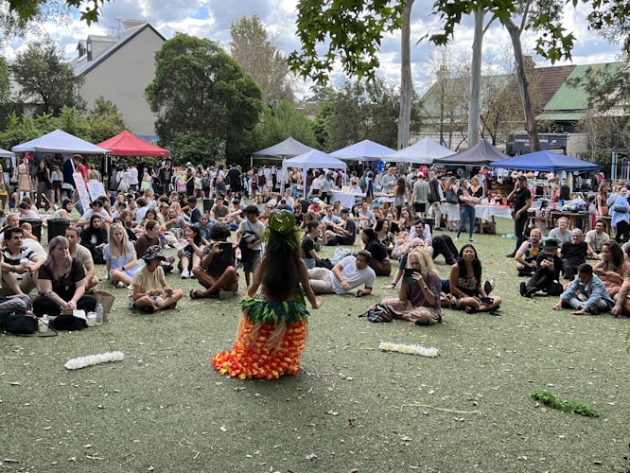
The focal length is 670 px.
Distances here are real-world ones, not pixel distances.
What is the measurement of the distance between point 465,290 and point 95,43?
1800 inches

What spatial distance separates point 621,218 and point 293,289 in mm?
12255

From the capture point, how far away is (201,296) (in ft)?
33.2

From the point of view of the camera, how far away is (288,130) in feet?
135

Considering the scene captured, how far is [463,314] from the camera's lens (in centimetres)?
965

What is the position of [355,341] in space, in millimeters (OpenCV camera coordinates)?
(457, 1215, 7917)

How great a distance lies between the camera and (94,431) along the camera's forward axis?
5.09m

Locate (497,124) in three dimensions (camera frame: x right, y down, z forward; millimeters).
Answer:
(12243, -7592, 45802)

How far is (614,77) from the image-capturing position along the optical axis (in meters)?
32.2

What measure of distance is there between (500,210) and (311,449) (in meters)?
15.6

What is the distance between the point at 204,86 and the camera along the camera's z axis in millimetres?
37549

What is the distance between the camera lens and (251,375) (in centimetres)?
638

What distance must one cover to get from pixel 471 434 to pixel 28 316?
16.6 feet

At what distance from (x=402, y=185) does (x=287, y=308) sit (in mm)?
13029

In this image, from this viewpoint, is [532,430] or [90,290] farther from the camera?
[90,290]

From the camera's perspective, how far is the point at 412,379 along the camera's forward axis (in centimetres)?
664

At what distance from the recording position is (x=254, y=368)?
21.0 ft

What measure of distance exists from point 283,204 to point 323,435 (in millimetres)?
13102

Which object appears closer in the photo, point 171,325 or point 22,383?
point 22,383

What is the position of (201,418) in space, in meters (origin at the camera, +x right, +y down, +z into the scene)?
(-0.92, 1.46, 5.44)

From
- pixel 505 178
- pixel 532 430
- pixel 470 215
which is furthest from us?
pixel 505 178

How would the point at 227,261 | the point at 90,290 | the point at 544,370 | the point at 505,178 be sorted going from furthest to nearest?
the point at 505,178
the point at 227,261
the point at 90,290
the point at 544,370

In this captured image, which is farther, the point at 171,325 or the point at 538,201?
the point at 538,201
